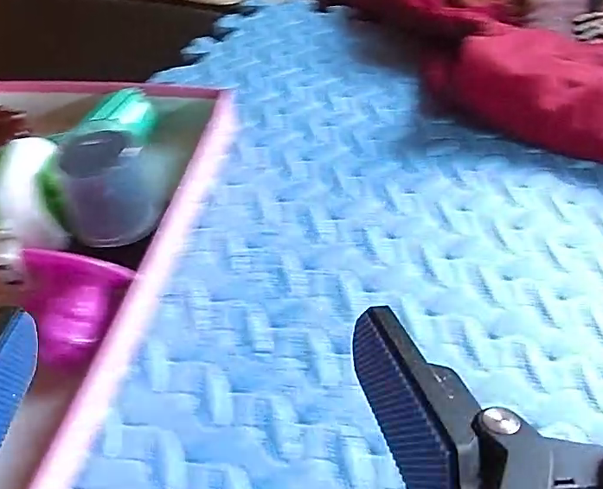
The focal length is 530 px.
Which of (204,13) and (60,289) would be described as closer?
(60,289)

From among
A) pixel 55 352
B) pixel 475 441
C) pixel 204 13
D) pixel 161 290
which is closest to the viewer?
pixel 475 441

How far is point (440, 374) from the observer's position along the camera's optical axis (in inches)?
3.73

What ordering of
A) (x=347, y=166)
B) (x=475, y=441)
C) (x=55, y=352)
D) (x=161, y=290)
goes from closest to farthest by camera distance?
(x=475, y=441) → (x=55, y=352) → (x=161, y=290) → (x=347, y=166)

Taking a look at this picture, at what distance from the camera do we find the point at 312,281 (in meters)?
0.252

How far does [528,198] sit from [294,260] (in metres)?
0.141

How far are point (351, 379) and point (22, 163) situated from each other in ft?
0.591

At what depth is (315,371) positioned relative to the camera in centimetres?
22.1

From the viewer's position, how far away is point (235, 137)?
321 mm

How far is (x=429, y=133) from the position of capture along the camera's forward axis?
32.4cm

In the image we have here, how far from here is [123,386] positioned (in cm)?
21.3

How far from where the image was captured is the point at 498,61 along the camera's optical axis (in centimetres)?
29.7

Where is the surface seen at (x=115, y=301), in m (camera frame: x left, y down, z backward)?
(0.074, 0.024, -0.205)

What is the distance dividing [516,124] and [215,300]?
21.1cm

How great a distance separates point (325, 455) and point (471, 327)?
88 mm

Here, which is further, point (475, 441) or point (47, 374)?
point (47, 374)

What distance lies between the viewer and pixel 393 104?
0.343m

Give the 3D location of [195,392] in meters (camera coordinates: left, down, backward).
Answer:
(0.042, 0.063, -0.214)

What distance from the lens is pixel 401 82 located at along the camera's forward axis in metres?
0.361

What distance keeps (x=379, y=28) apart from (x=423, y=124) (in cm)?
13.3

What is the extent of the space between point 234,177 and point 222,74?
0.370 ft

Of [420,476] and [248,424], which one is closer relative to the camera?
[420,476]

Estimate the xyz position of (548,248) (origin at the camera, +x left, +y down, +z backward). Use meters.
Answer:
(-0.133, 0.006, -0.263)
